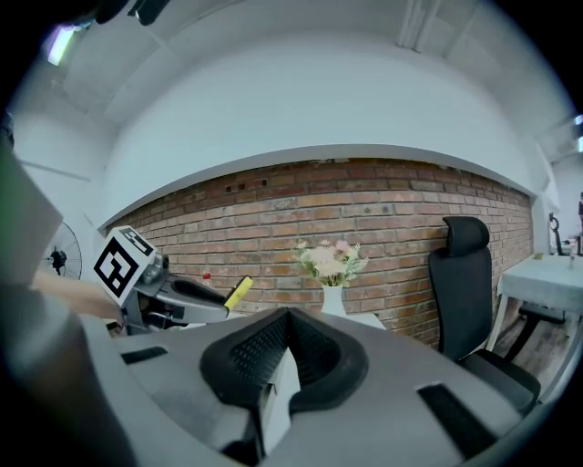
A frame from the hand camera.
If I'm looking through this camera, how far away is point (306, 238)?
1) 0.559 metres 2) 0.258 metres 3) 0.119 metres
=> 1)
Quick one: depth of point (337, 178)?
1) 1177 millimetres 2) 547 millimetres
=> 2)
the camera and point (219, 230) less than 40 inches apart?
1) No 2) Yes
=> 2)
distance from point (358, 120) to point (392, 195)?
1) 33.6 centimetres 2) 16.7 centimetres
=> 1)
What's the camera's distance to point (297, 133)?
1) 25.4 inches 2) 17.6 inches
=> 2)
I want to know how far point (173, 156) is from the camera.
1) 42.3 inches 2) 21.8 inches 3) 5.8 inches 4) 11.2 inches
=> 2)
